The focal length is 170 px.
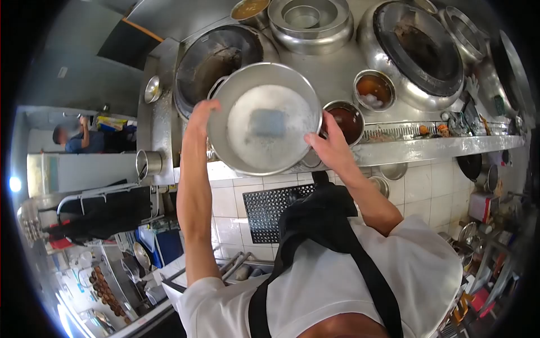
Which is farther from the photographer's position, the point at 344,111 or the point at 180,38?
the point at 180,38

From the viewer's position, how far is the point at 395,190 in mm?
1212

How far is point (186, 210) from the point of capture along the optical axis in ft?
1.071

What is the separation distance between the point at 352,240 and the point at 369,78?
0.588m

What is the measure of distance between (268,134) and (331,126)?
0.634 feet

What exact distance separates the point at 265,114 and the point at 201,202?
0.280 meters

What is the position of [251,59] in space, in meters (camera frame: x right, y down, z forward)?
(-0.101, -0.411, 0.572)

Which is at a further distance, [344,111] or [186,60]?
[186,60]

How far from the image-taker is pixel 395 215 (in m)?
0.312

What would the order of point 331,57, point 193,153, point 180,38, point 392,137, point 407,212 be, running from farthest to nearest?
point 407,212, point 180,38, point 331,57, point 392,137, point 193,153

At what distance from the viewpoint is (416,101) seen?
48.0 centimetres

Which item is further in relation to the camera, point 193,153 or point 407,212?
point 407,212

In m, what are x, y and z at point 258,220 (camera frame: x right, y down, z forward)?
(-0.175, 0.490, 1.546)

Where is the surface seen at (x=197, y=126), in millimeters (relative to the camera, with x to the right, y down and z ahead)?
(-178, -89, 350)

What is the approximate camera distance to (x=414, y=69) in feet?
1.310

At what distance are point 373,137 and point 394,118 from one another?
0.441 feet

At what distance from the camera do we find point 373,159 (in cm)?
54.0

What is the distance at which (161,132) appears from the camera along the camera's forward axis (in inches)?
32.78

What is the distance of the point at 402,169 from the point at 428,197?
1.618 ft

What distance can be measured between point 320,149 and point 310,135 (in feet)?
0.111

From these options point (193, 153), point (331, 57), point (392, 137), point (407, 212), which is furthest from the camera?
point (407, 212)

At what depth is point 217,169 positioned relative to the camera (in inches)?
28.72

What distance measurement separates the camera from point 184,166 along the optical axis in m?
0.344
